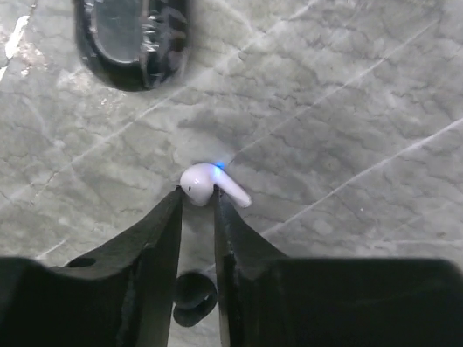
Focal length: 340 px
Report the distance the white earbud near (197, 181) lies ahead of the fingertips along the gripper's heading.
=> 5 mm
